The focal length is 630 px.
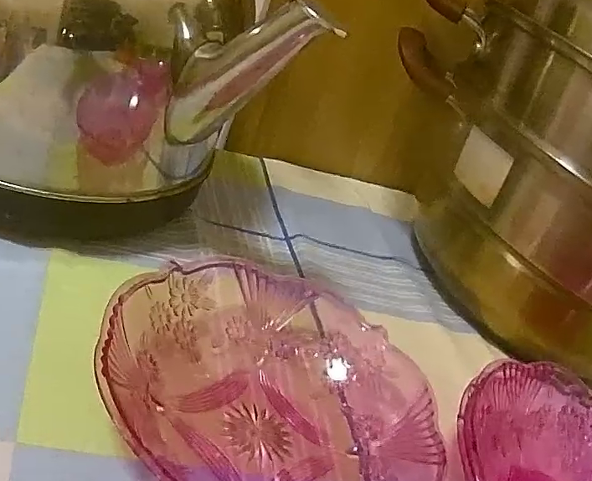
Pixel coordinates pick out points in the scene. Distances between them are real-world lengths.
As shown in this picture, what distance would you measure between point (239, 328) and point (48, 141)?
0.487 feet

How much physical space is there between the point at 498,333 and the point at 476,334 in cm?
1.9

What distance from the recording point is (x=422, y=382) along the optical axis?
32.9cm

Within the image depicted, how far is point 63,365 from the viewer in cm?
28.4

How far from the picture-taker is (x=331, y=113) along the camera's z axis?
568 millimetres

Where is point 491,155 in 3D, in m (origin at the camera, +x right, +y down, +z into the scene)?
(0.137, -0.062, 0.421)

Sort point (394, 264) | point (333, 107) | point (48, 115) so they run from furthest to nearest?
1. point (333, 107)
2. point (394, 264)
3. point (48, 115)

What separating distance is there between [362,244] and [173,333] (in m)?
0.23

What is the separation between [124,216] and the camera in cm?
36.7

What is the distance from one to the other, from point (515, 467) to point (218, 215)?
0.27 metres

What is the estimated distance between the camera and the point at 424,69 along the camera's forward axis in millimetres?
439

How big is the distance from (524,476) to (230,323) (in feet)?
0.64

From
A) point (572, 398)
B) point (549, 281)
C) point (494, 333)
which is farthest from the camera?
point (494, 333)

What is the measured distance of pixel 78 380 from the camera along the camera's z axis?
281 millimetres

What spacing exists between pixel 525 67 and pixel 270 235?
0.22 meters

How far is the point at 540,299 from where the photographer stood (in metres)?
0.42

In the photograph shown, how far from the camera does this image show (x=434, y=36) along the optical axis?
0.50 meters

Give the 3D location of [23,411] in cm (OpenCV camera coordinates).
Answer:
(-12.0, 7.5, 25.2)

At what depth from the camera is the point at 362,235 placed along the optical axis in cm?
51.3

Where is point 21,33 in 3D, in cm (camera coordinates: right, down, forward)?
(-13.5, -11.3, 29.3)

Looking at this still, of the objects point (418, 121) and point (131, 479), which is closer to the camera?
point (131, 479)

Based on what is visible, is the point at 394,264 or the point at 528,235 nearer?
the point at 528,235

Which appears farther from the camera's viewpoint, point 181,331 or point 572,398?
point 572,398
